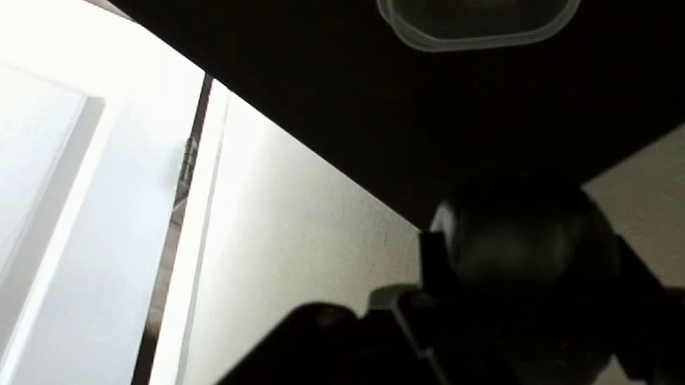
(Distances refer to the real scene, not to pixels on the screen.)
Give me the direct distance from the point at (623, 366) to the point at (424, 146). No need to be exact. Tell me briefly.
Estimated: 23 cm.
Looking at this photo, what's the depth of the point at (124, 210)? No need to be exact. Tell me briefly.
The point at (124, 210) sits about 88 cm away.
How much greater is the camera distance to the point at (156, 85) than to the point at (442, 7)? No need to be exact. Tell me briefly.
Approximately 76 cm.
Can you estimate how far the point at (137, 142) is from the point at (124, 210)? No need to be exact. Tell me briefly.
About 12 cm, straight-line.
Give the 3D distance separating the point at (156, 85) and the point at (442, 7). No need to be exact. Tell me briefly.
About 84 cm apart.
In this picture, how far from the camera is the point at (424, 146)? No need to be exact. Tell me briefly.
The point at (424, 146) sits about 36 cm away.
